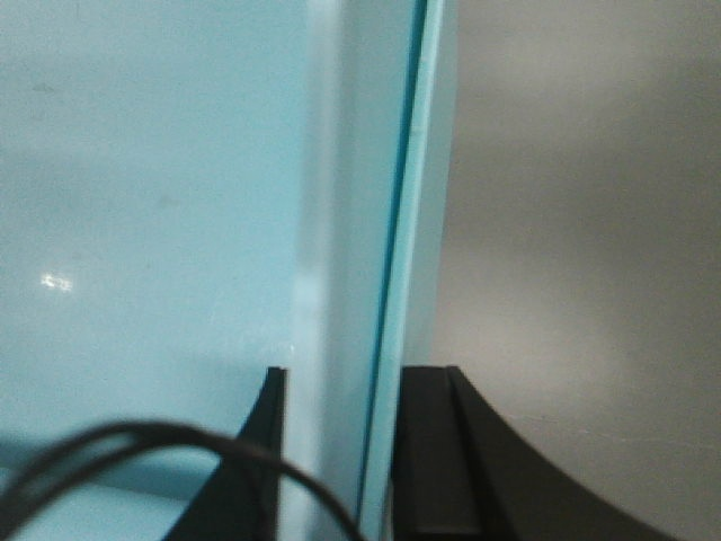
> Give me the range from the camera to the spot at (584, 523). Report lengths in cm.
6.6 centimetres
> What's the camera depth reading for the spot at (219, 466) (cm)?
8.1 centimetres
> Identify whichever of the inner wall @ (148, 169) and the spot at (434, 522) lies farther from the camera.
The inner wall @ (148, 169)
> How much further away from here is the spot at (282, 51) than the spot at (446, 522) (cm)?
9.6 centimetres
